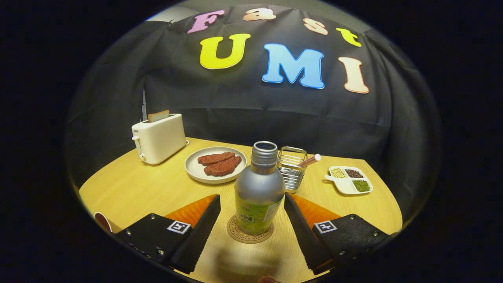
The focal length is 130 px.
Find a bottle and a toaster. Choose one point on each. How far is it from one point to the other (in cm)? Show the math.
Bottle: pixel (259, 188), depth: about 11.8 cm
Toaster: pixel (159, 137), depth: about 38.2 cm
Difference in the image plane: about 37.1 cm
Depth difference = 38.2 - 11.8 = 26.4 cm
Distance = sqrt(difference in the image plane^2 + depth difference^2) = sqrt(37.1^2 + 26.4^2) = 45.5 cm
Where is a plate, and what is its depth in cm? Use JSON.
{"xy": [194, 169], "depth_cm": 36.9}
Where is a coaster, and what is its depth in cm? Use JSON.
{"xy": [248, 238], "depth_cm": 17.3}
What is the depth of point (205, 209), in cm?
10.1
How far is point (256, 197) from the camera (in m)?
0.118
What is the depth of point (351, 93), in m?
0.468
